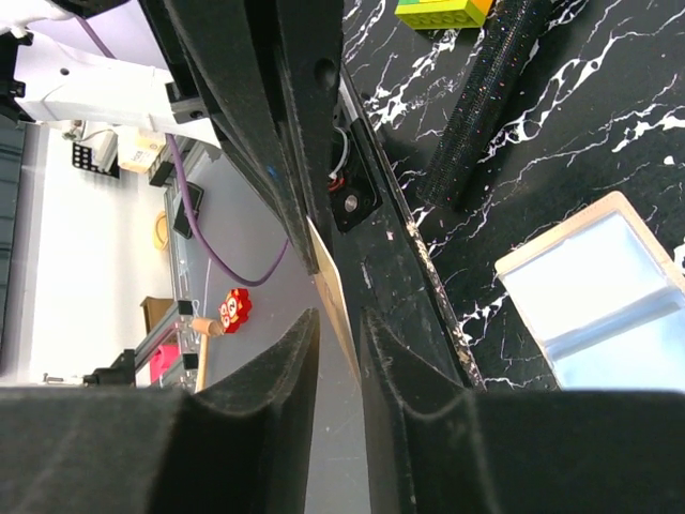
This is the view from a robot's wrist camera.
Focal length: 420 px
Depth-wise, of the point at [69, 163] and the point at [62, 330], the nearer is the point at [62, 330].
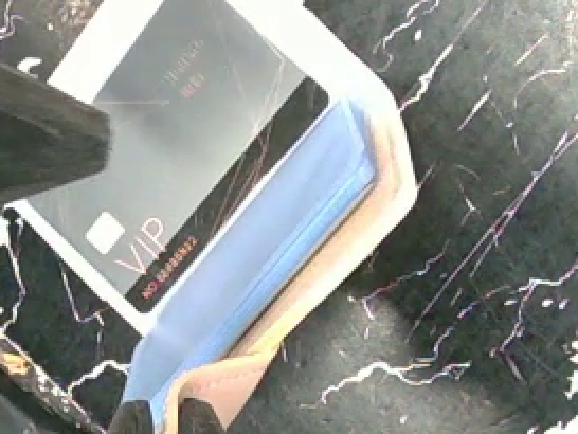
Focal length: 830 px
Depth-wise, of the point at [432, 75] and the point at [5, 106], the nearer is the point at [5, 106].
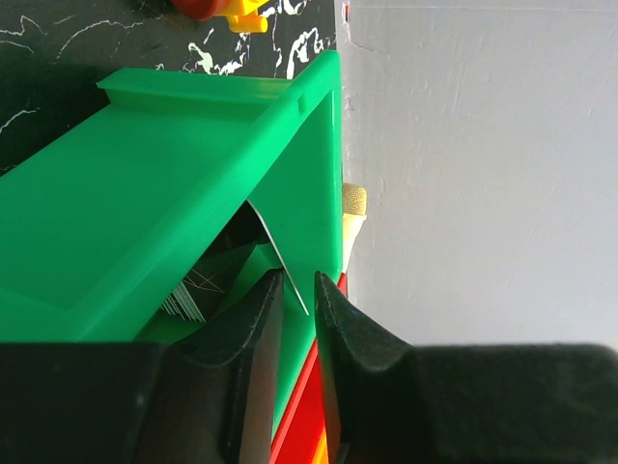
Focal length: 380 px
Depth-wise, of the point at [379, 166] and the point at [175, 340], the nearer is the point at [175, 340].
